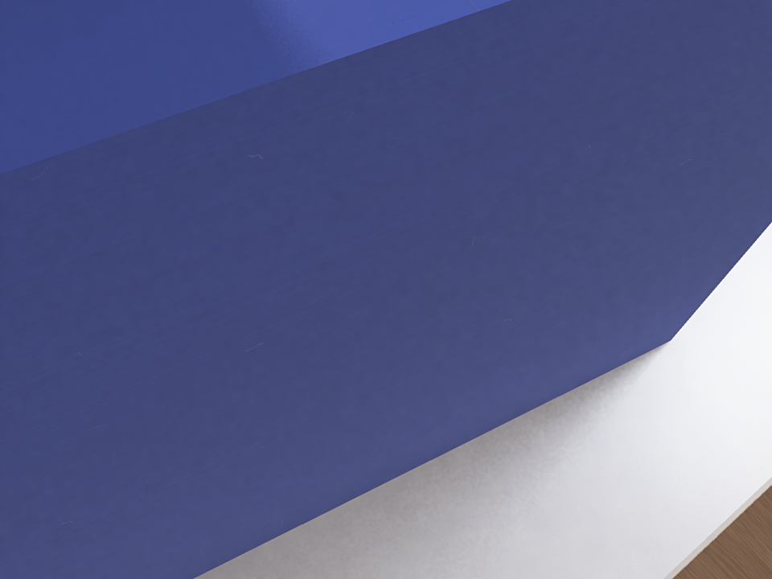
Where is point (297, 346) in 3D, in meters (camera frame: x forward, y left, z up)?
(0.588, 0.024, -0.016)

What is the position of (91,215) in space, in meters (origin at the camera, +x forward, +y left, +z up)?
(0.440, 0.060, 0.015)

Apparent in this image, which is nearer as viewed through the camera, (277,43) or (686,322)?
(277,43)

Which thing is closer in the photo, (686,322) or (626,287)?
(626,287)

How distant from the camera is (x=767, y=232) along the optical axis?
916mm

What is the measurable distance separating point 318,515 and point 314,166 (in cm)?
28.6

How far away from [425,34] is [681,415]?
404 millimetres

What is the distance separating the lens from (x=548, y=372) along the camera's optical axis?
0.783 metres

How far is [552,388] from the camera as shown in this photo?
80.7cm

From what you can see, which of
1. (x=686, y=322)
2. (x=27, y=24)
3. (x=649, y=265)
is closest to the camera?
(x=27, y=24)

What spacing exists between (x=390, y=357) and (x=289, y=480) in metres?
0.069

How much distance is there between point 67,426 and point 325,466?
185 mm

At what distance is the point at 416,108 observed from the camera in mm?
497

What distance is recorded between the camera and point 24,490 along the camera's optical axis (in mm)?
551

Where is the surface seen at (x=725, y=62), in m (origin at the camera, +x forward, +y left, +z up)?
(0.607, -0.096, 0.064)

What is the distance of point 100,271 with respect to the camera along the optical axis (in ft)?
1.528

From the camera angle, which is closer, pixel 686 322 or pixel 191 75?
pixel 191 75

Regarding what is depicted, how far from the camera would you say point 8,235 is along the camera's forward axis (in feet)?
1.392

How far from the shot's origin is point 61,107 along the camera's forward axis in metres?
0.415

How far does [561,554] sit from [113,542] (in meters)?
0.208

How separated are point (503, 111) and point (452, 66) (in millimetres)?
46

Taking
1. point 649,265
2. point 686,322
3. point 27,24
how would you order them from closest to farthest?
1. point 27,24
2. point 649,265
3. point 686,322

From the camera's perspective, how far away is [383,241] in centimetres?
55.9
